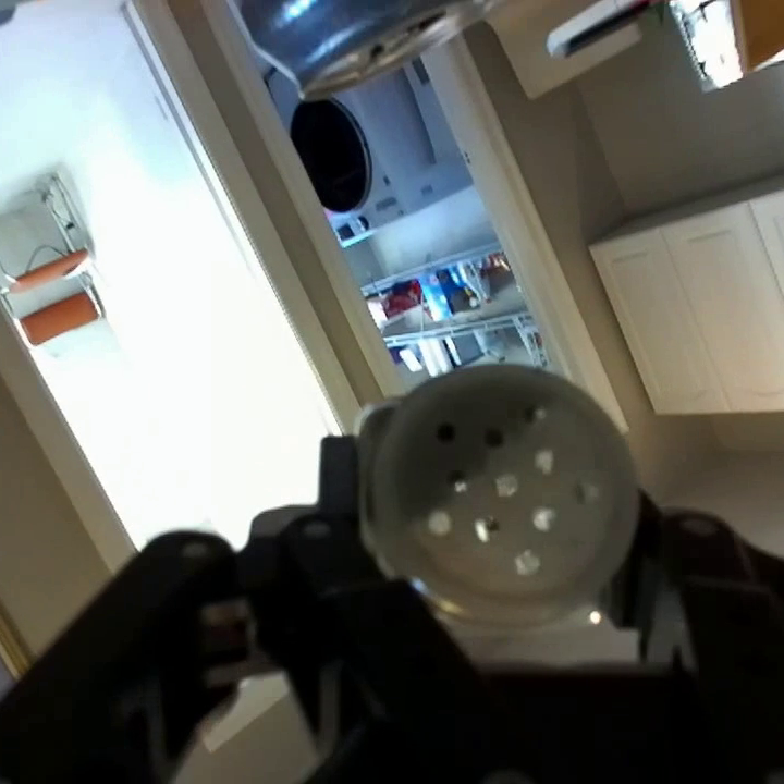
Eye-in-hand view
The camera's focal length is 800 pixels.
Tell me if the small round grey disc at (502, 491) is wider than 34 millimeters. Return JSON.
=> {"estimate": true}
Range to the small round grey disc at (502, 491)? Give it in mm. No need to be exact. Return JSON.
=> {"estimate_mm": 134}
